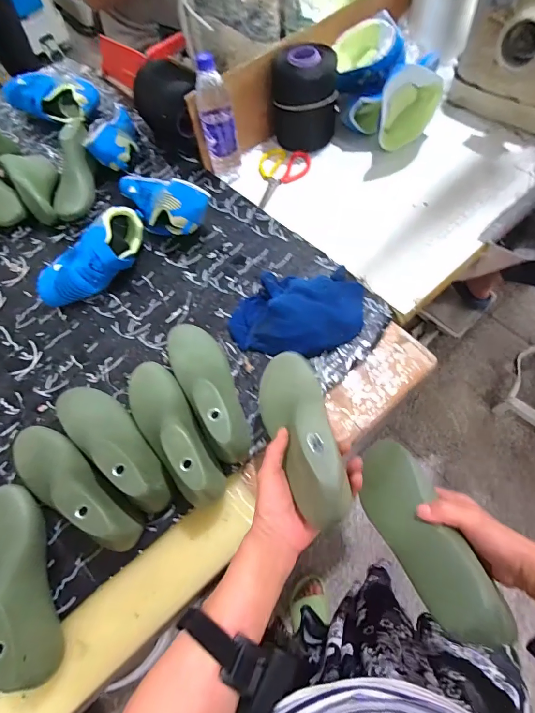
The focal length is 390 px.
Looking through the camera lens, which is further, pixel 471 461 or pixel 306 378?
pixel 471 461

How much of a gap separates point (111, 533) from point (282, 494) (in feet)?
0.710

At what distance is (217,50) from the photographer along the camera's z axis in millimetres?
784

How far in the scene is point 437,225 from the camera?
0.750m

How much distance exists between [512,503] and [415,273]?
3.131 ft

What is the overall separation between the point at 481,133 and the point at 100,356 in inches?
36.21

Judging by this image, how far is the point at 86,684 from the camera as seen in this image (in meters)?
0.480

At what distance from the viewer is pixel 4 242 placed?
2.632ft

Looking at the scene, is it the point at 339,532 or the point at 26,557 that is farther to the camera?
the point at 339,532

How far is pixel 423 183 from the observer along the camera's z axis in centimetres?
80.6

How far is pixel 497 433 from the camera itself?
1313mm

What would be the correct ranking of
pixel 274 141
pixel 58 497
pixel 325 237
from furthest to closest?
pixel 274 141 > pixel 325 237 > pixel 58 497

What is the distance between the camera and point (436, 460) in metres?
1.268

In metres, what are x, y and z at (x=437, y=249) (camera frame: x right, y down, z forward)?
(0.317, -0.199, 0.721)

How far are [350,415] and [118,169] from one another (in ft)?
2.335

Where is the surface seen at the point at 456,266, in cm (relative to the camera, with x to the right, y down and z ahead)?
(33.8, -16.1, 69.2)

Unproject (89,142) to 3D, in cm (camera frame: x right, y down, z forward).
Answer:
(-36.6, -44.0, 79.6)

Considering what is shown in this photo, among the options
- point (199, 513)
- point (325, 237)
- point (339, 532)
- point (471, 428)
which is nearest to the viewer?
point (199, 513)

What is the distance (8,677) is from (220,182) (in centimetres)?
84.1

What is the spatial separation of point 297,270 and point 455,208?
346mm

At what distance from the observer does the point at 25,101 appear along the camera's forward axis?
0.938 meters

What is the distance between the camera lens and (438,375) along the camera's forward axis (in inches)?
56.17

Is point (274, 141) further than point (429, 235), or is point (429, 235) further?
point (274, 141)
